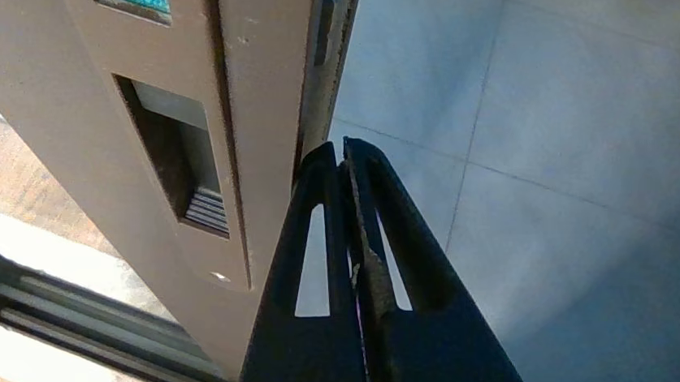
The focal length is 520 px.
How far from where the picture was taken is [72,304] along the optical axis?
1125 millimetres

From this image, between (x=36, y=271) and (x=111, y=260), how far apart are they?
0.555 ft

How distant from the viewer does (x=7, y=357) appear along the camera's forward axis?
43.05 inches

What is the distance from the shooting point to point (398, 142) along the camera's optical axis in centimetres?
145.2

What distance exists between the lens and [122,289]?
3.707 ft

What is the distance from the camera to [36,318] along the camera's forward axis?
1.134m

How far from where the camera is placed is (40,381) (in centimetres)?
108.3

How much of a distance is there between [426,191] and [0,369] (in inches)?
42.23

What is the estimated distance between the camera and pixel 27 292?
112.5cm

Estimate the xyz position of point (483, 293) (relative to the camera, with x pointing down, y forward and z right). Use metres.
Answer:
(0.251, 1.335, 0.349)

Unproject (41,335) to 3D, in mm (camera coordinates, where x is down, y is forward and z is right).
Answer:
(317, 1115, -653)

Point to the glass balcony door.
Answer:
[100, 82]

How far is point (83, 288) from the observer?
3.700 feet
